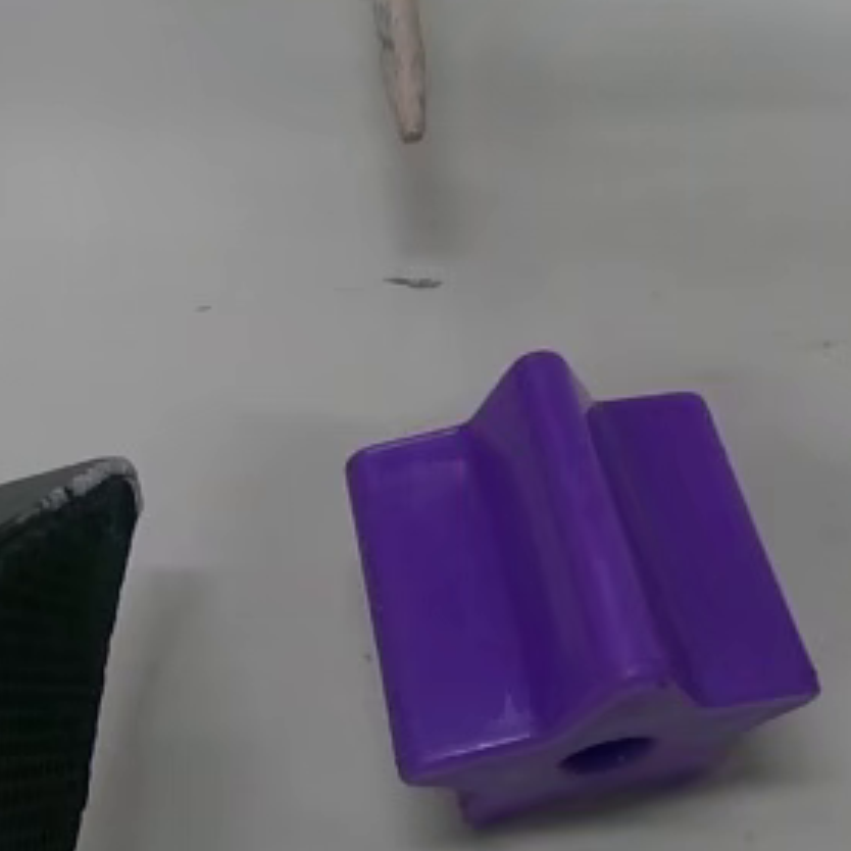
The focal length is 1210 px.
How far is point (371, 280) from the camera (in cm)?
14.5
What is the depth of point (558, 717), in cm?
8.9
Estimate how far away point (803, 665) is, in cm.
9.6
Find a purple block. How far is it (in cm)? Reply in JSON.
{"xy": [577, 604], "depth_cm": 9.0}
